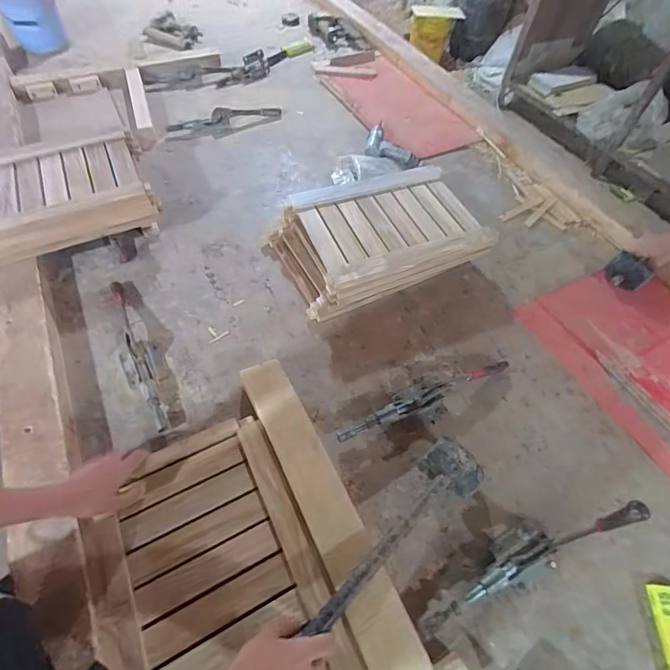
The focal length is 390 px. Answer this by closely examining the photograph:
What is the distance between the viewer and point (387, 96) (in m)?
1.456

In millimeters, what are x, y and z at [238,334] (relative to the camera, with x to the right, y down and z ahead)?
(-213, -2, 855)

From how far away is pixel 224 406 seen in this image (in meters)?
0.751

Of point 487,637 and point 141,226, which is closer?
point 487,637

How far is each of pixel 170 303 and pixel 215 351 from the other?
6.81 inches

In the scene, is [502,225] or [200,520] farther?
[502,225]

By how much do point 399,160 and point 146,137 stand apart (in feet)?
2.688

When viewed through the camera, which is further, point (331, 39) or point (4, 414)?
point (331, 39)

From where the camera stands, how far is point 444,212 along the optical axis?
1001 mm

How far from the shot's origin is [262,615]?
1.825ft

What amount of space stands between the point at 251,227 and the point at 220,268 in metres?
0.157

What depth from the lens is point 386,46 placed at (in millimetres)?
1633

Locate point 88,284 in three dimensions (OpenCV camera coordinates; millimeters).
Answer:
(-571, -117, 900)

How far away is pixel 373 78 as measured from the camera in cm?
151.2

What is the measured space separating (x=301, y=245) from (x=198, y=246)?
27.7 centimetres

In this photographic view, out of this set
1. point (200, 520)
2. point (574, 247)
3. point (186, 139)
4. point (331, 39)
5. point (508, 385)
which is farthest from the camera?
point (331, 39)

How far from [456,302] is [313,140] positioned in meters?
0.807

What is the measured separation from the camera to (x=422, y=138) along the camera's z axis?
1.302 meters

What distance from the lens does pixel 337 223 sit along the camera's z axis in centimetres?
94.4

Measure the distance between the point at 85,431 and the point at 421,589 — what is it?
64.7cm

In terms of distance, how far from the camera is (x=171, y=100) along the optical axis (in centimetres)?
144.6

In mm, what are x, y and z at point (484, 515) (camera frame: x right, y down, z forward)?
(259, 313, 672)

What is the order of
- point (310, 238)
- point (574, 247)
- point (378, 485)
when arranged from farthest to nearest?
point (574, 247), point (310, 238), point (378, 485)
